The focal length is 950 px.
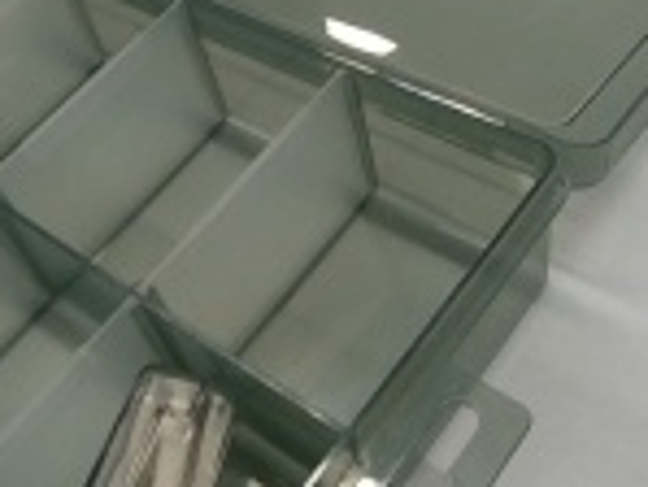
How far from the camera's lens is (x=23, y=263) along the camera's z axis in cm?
20.6

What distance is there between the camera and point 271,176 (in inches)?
7.33

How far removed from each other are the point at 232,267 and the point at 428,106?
0.165 feet

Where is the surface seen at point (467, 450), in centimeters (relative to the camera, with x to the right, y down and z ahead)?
(2.2, 3.2, 14.9)

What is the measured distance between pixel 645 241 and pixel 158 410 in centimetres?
11.2

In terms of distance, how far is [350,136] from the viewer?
205mm

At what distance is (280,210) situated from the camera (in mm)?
194

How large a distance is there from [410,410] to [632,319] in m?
0.067

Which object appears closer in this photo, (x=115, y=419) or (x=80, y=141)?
(x=115, y=419)

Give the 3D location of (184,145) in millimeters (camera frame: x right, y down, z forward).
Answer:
(-36, -25, 239)

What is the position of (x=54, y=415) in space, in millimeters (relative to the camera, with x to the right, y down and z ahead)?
(-46, 29, 161)

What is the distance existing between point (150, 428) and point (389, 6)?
0.151 metres

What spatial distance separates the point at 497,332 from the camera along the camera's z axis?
186 mm

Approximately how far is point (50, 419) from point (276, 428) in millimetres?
39

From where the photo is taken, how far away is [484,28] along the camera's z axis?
250 millimetres

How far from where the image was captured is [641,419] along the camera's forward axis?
184mm

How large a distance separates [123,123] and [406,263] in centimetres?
7.2

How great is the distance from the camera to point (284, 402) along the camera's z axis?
153 mm

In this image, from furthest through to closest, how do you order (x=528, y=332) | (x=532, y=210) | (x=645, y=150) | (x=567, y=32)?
1. (x=567, y=32)
2. (x=645, y=150)
3. (x=528, y=332)
4. (x=532, y=210)

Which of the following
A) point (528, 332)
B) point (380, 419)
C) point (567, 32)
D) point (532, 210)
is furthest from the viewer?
point (567, 32)

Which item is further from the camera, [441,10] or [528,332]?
[441,10]

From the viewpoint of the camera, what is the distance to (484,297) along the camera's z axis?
0.531ft

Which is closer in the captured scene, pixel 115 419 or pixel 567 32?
pixel 115 419
